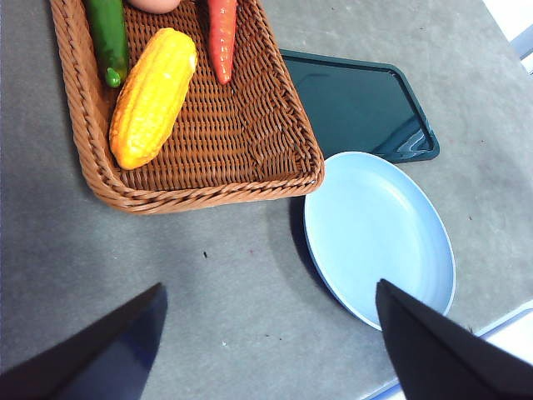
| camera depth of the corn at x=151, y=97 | 29.0 cm |
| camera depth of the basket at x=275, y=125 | 36.2 cm |
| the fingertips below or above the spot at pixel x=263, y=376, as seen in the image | above |
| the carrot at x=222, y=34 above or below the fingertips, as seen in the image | above |
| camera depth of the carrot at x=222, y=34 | 37.6 cm |
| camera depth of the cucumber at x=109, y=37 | 31.9 cm |
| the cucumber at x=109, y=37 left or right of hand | left |
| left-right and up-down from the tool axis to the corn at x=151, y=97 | left by 9.3 cm and up by 4.3 cm |
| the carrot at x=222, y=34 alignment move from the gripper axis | left by 5.1 cm and up by 9.3 cm |
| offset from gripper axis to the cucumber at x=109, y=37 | left by 13.8 cm and up by 8.7 cm |
